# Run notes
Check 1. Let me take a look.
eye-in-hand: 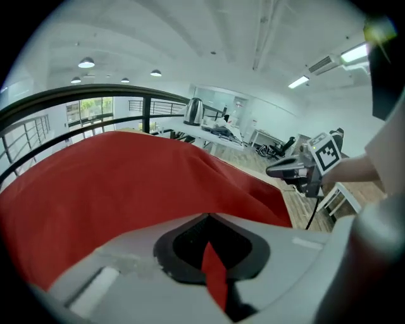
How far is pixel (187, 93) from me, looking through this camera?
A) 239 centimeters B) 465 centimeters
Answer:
B) 465 centimeters
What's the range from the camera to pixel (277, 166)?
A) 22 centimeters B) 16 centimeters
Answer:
A) 22 centimeters
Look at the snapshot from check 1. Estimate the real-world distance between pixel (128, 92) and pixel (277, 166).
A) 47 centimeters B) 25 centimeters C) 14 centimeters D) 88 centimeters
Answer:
D) 88 centimeters
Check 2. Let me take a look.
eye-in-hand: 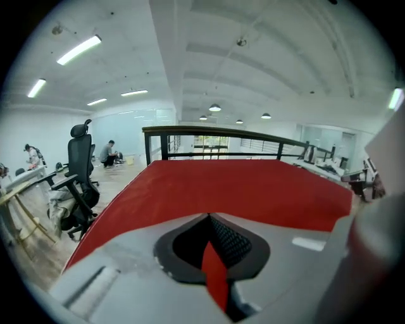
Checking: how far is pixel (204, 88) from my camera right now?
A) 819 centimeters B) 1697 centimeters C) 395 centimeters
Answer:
C) 395 centimeters
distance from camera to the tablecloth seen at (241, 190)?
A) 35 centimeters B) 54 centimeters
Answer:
A) 35 centimeters
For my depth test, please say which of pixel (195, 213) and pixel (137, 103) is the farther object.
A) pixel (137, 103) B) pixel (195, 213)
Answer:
A) pixel (137, 103)
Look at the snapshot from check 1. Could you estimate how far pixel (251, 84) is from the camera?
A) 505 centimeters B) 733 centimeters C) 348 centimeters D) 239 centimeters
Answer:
C) 348 centimeters
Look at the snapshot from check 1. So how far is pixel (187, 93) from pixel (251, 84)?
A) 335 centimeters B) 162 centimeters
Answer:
A) 335 centimeters
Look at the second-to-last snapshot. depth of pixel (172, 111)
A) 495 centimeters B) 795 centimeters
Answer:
A) 495 centimeters
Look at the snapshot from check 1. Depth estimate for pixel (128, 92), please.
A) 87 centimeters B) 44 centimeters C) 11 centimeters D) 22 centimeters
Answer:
B) 44 centimeters
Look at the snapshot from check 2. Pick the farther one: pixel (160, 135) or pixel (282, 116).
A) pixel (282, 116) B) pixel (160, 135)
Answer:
A) pixel (282, 116)
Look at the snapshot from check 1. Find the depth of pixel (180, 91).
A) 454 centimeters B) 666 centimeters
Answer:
A) 454 centimeters
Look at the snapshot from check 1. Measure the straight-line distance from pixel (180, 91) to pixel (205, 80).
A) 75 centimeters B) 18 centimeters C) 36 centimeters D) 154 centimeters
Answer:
D) 154 centimeters
